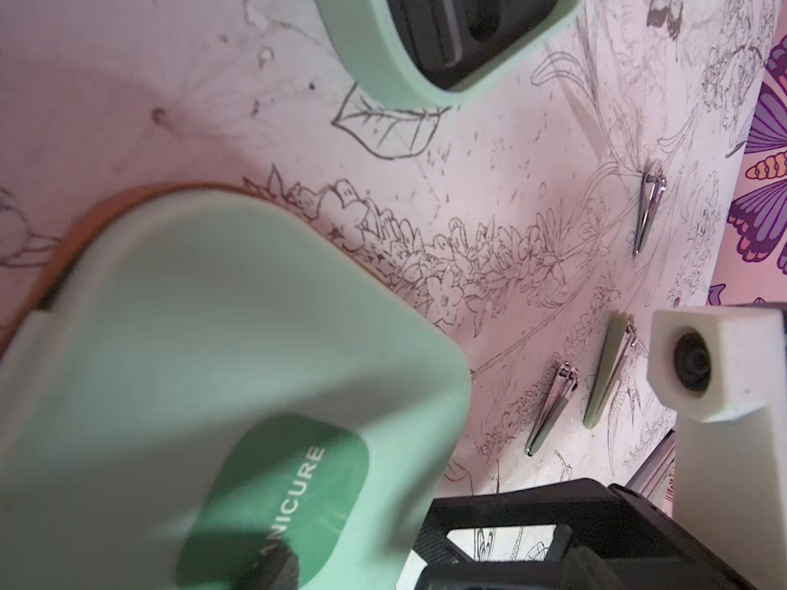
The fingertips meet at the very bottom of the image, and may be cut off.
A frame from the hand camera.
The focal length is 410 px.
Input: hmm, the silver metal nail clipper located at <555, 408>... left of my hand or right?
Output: Right.
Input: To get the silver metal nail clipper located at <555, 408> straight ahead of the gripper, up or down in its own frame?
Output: Down.
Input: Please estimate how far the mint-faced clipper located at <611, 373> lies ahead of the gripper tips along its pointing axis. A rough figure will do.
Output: 19cm.
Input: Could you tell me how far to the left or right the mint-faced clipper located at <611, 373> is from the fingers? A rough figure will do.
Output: 13cm to the right.
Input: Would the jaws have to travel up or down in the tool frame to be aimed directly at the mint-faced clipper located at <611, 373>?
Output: Down.
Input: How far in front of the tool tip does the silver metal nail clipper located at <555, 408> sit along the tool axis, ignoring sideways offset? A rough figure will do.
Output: 13cm.
